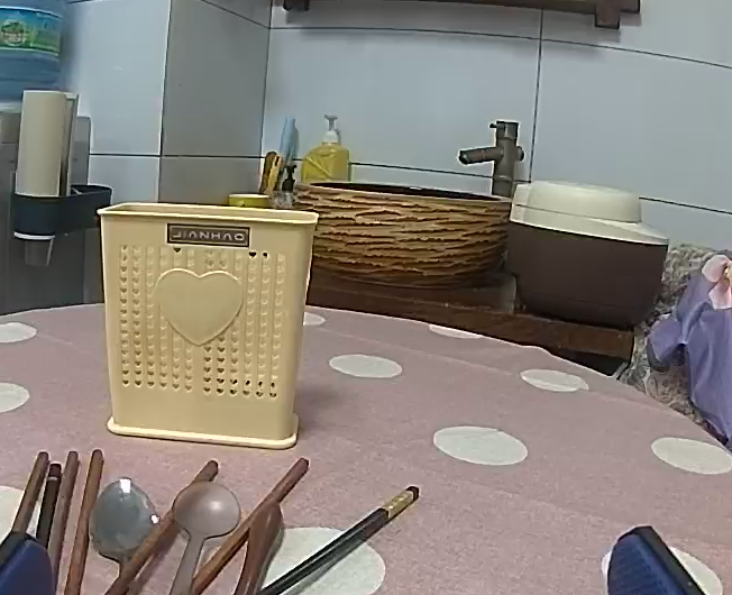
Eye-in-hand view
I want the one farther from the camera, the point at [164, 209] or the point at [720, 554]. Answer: point at [164, 209]
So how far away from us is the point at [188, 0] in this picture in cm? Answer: 113.4
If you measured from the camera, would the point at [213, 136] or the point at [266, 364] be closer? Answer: point at [266, 364]
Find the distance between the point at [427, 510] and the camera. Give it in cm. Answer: 39.4
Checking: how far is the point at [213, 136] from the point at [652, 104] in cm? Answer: 87.7
